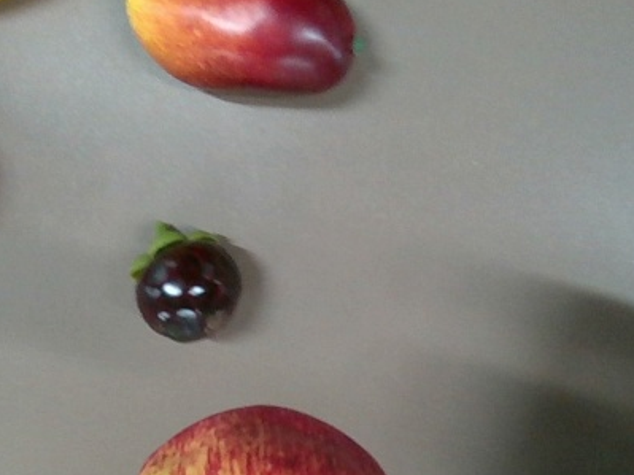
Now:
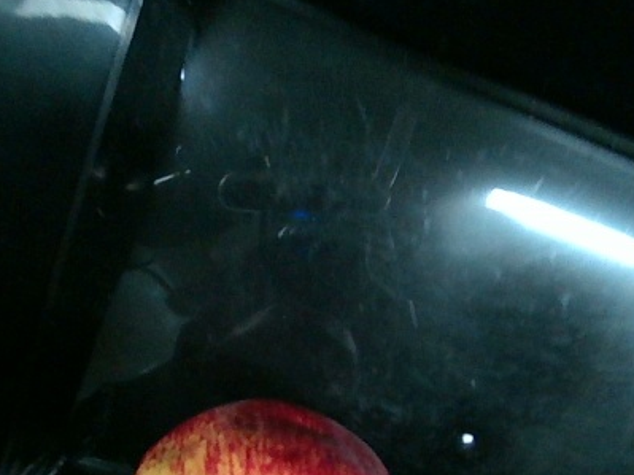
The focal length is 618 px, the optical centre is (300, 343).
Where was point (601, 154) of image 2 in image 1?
out of view
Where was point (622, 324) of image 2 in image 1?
out of view
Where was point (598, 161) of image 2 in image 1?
out of view
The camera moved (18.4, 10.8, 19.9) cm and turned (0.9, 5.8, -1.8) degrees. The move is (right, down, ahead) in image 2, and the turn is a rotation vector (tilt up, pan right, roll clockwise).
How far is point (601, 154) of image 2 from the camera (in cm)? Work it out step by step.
Match in image 1: out of view, so can't triangulate
Depth ~ 18.7 cm
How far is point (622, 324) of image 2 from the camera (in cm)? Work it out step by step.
Match in image 1: out of view, so can't triangulate
Depth ~ 20.0 cm
